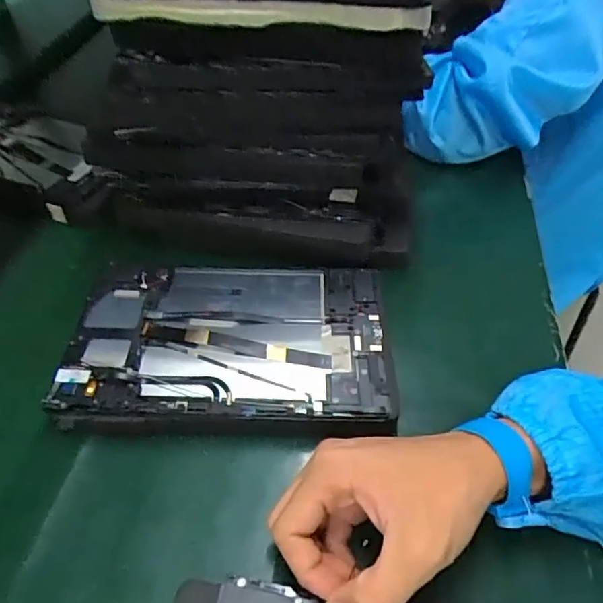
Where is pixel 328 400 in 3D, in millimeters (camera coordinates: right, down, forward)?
(19, 70, 376)

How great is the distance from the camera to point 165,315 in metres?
0.427

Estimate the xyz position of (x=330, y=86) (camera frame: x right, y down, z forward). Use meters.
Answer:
(0.023, -0.170, 0.421)

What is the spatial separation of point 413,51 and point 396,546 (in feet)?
1.150

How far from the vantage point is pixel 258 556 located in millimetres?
337

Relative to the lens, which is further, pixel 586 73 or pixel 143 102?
pixel 586 73

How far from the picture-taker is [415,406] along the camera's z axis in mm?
400

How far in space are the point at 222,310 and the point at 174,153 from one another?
0.473 feet

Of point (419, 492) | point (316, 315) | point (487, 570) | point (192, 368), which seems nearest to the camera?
point (419, 492)

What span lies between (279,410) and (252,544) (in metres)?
0.086

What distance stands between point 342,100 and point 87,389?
0.295 meters

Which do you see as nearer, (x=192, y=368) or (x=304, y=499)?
(x=304, y=499)

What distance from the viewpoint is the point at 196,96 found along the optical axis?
1.383 ft

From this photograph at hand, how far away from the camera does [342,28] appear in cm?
38.5

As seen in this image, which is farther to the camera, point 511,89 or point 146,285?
point 511,89

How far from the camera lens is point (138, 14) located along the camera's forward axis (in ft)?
1.234

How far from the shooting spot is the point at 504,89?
1.784ft

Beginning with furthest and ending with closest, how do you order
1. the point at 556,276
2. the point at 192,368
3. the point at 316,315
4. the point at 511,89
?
the point at 556,276, the point at 511,89, the point at 316,315, the point at 192,368

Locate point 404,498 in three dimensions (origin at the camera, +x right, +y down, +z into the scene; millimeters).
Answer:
(55, 105, 285)

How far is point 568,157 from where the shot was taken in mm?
675

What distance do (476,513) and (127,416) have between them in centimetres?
23.2

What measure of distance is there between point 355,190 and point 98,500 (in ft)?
1.039

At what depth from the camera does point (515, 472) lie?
308 mm
